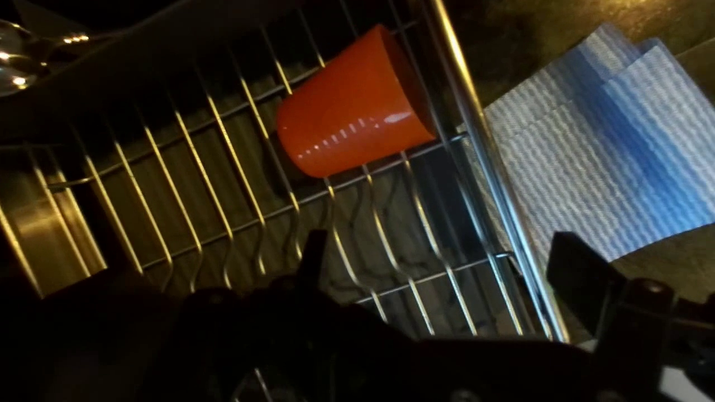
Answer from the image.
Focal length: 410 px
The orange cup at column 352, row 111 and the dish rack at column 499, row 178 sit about 9.1 cm from each other.
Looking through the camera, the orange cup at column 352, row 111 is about 23.2 cm away.
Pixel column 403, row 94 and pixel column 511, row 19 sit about 15.7 cm from each other.
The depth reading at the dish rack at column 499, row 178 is 22.9 cm.
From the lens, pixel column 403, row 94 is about 22.0 cm away.
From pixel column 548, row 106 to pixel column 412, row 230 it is 14.2 cm.
